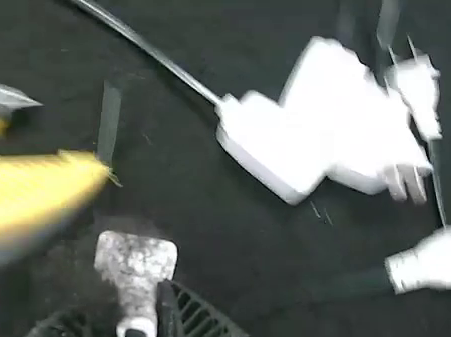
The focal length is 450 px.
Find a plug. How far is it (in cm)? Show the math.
Location: (450, 259)
Opposite edges: (427, 238), (449, 288)
Size in the image = √((449 − 427)² + (288 − 238)²) = 55 px
True size ≈ 2.7 cm
Depth = focal length × true size / size in the image = 450 × 2.7 / 55 = 22.1 cm
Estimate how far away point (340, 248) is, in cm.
23.0
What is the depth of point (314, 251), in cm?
22.8
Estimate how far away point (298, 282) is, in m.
0.224
